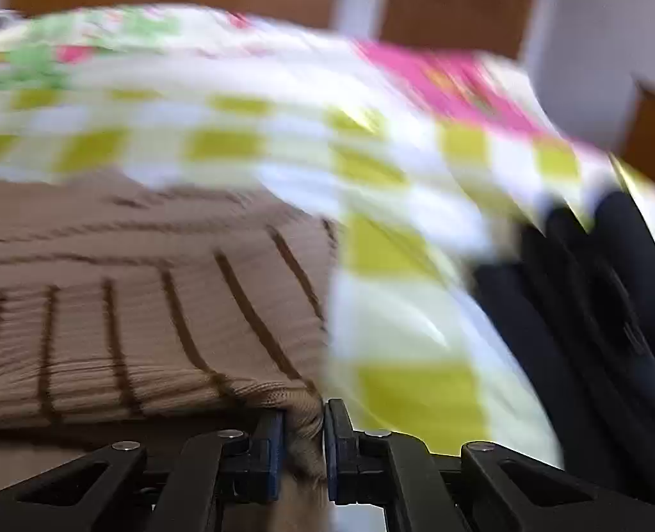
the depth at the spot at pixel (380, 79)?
52.8 cm

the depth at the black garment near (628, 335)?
16.3 cm

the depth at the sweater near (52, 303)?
18.7 cm

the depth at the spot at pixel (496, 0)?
235.1 cm

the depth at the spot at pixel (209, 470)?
7.4 cm

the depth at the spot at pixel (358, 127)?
44.3 cm

